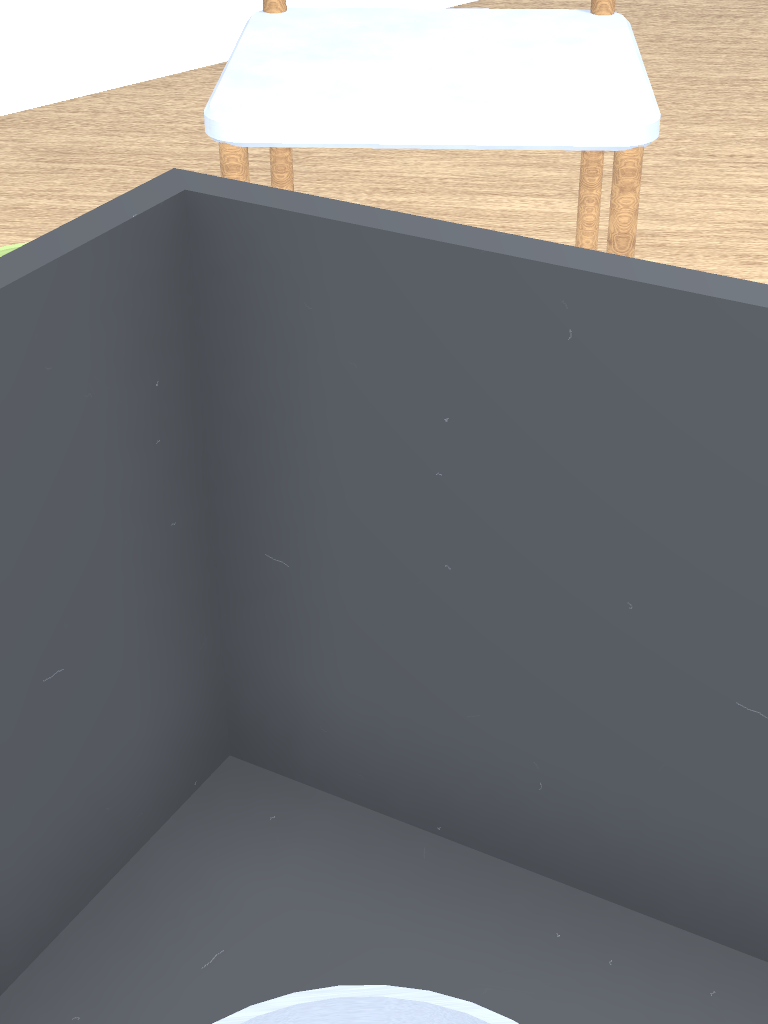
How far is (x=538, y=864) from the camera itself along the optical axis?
388mm

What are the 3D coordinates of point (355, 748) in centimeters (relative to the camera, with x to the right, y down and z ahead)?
(-0.8, 6.3, 40.2)

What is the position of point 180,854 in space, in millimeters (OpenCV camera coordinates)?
(-53, 90, 397)

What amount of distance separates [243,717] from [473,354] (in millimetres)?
143

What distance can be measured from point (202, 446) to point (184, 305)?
3.9 cm

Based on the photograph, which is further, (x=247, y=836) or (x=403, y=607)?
(x=247, y=836)

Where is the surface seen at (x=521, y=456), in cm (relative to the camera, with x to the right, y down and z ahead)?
(3.0, -1.2, 33.0)

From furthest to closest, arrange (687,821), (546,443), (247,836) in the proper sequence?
1. (247,836)
2. (687,821)
3. (546,443)

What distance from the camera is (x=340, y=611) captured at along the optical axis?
1.247ft

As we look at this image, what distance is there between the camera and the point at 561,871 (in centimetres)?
38.5

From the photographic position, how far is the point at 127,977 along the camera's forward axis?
36.3 centimetres

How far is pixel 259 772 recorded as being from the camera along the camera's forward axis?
16.67 inches

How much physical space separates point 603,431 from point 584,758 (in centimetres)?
8.9

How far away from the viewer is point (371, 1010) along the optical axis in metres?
0.314

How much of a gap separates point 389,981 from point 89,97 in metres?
2.876

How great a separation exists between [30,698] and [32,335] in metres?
0.084

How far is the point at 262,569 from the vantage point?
0.387 m

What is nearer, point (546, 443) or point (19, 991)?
point (546, 443)

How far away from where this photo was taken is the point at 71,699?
0.353 metres

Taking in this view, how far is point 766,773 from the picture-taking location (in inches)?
13.31

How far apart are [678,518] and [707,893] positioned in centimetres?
10.3

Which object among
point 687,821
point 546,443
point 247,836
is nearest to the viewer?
point 546,443
